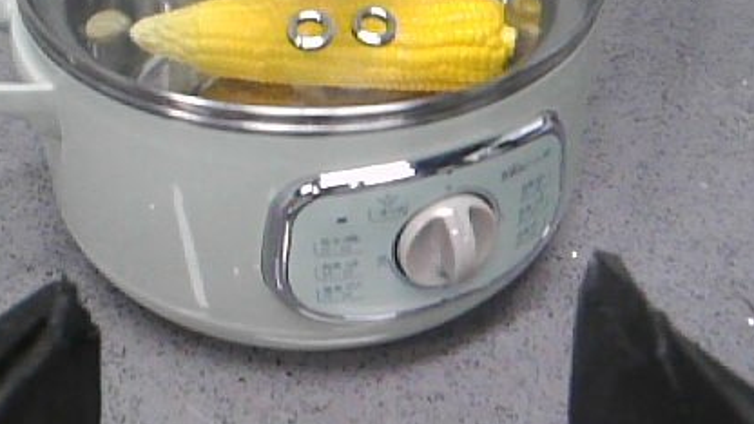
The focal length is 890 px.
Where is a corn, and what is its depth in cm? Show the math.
Position in the image: (448, 38)
Endpoints: (133, 25), (513, 44)
Span in the image = √((513 - 133)² + (44 - 25)²) = 380 px
Physical span ≈ 17.3 cm
Depth = focal length × physical span / span in the image = 890 × 17.3 / 380 = 40.5 cm
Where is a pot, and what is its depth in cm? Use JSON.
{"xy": [307, 211], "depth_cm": 29.4}
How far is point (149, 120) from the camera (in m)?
0.291
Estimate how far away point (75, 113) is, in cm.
31.4
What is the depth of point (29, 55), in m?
0.327
